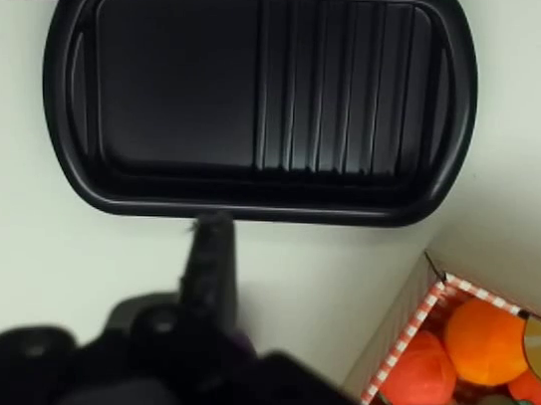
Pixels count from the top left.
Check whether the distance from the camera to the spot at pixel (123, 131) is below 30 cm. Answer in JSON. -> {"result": false}
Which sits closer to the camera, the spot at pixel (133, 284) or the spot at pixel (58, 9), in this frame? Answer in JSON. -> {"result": "spot at pixel (58, 9)"}
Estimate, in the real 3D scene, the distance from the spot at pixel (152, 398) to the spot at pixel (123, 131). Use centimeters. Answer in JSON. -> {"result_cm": 37.0}
